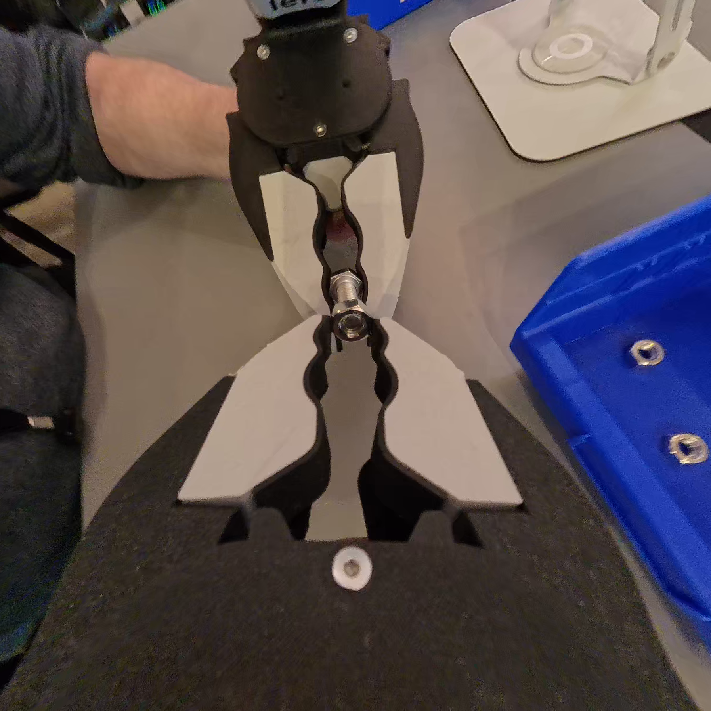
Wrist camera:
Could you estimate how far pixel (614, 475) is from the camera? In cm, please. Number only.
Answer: 15.7
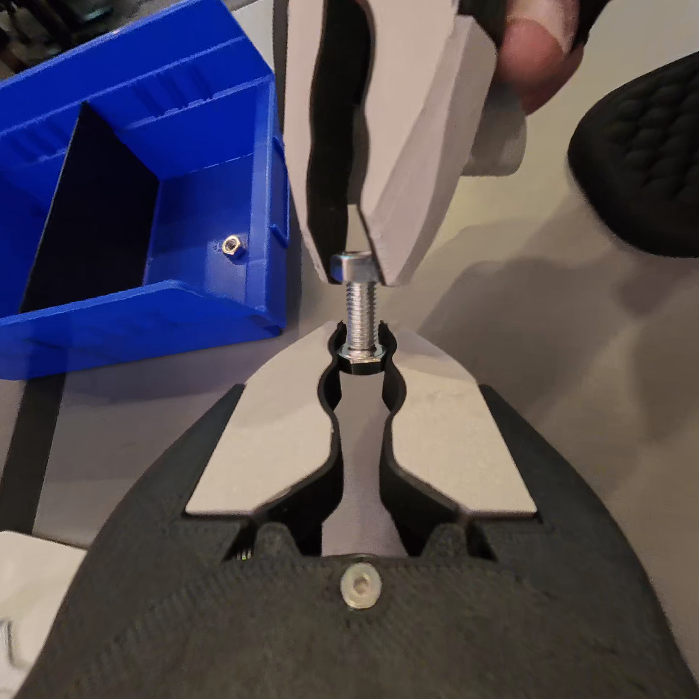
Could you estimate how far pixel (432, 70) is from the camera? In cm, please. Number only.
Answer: 6.8
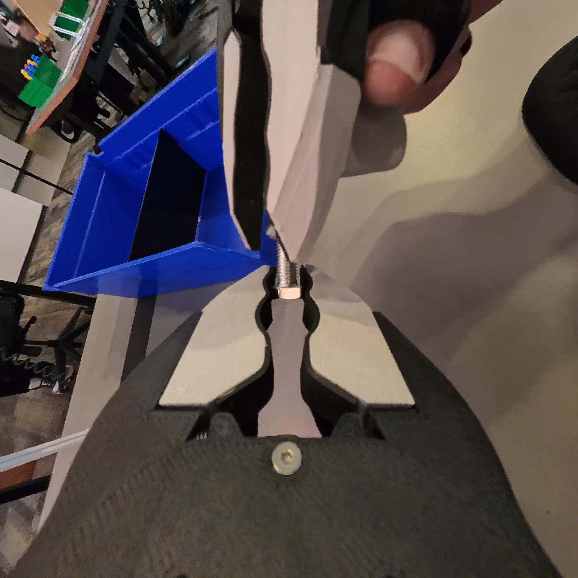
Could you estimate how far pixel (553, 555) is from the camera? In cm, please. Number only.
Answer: 12.1
